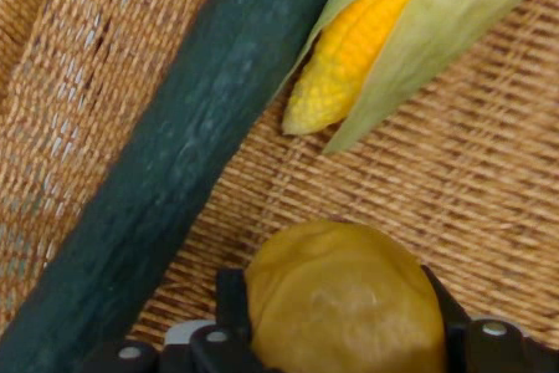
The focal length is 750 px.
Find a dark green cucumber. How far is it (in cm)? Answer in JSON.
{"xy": [165, 197], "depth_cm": 24.3}
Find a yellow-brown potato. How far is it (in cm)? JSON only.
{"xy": [348, 320], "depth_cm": 15.4}
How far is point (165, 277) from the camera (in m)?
0.295
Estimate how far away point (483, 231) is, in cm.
26.7
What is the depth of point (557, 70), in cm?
26.8
